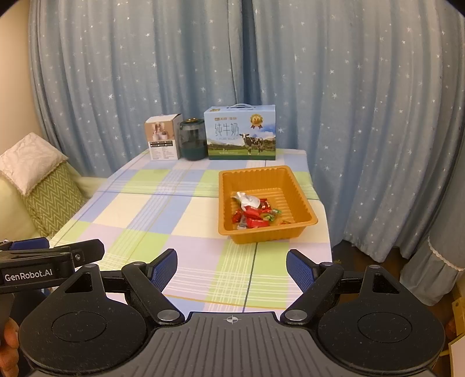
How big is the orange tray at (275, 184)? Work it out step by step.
Physical span ≈ 21.9 cm
Opposite edges: (218, 208), (307, 200)
Span in pixels = sqrt((307 - 218)^2 + (208 - 200)^2) = 89 px
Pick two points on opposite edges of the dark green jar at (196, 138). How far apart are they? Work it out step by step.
Physical span ≈ 11.0 cm
Opposite edges: (180, 140), (206, 138)
Span in pixels = sqrt((206 - 180)^2 + (140 - 138)^2) = 26 px
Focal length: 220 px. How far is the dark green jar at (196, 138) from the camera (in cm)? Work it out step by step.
Distance from the camera = focal length * physical span / span in pixels = 220 * 11.0 / 26 = 93.1 cm
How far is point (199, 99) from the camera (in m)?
1.039
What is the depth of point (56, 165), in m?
1.067
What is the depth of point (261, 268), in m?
0.444
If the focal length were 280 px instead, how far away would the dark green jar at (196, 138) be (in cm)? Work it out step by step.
Distance from the camera = focal length * physical span / span in pixels = 280 * 11.0 / 26 = 118.5 cm
